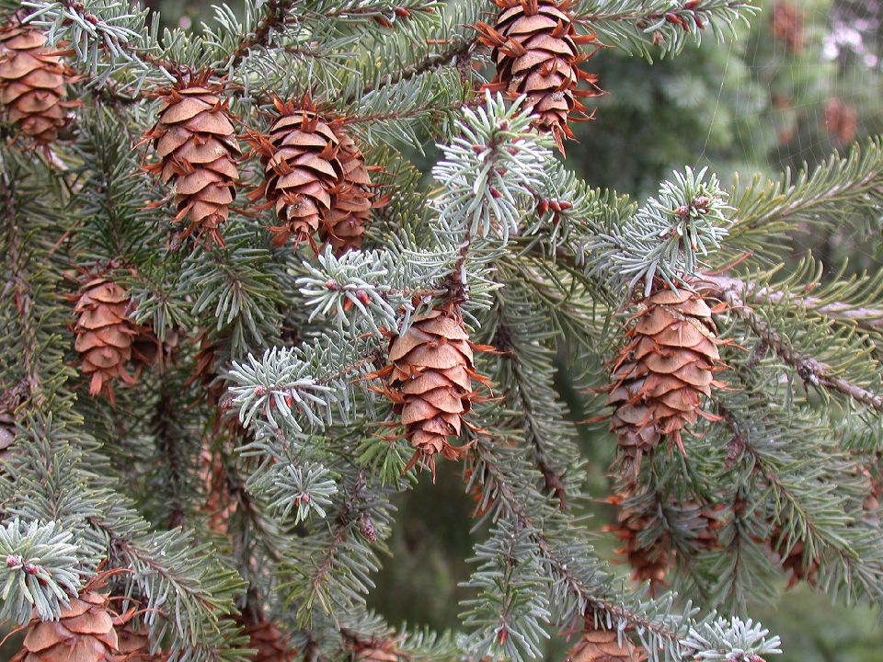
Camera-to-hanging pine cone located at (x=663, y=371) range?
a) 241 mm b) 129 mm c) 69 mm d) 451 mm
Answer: d
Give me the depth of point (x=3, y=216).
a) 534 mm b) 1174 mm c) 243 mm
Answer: a
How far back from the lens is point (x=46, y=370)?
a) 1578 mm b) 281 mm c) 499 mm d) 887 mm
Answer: c
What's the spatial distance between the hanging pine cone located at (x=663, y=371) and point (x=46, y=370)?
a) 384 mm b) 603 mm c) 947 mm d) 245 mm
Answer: d
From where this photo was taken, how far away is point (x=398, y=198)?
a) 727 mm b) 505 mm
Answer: b
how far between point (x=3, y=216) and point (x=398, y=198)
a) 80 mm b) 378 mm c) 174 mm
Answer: c
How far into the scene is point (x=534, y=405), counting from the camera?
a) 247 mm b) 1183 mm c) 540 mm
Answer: c
